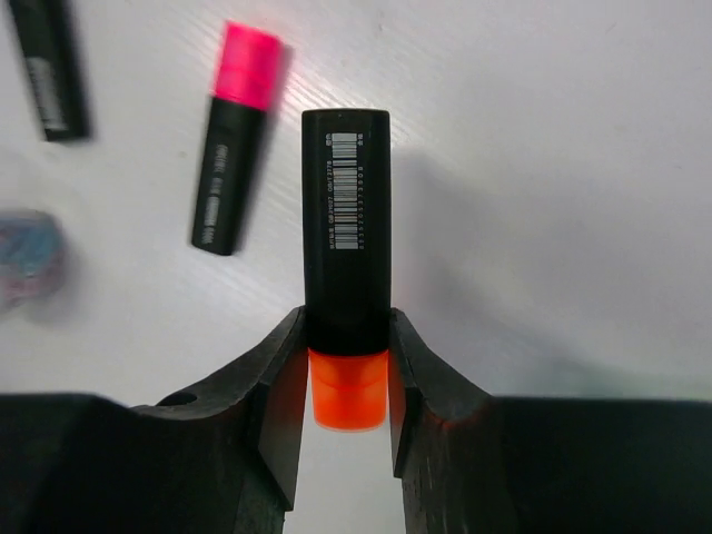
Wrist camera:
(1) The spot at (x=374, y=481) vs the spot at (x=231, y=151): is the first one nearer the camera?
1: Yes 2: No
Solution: 2: No
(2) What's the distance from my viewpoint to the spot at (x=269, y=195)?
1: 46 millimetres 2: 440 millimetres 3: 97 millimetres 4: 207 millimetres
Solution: 4: 207 millimetres
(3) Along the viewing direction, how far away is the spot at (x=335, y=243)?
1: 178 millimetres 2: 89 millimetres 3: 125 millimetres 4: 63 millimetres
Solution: 3: 125 millimetres
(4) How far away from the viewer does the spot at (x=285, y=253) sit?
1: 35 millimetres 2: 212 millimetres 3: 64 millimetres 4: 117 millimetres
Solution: 2: 212 millimetres
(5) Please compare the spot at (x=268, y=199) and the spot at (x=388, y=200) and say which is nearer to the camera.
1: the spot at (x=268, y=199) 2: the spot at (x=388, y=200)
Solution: 2: the spot at (x=388, y=200)
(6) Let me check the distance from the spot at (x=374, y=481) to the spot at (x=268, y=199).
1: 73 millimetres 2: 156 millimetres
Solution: 2: 156 millimetres
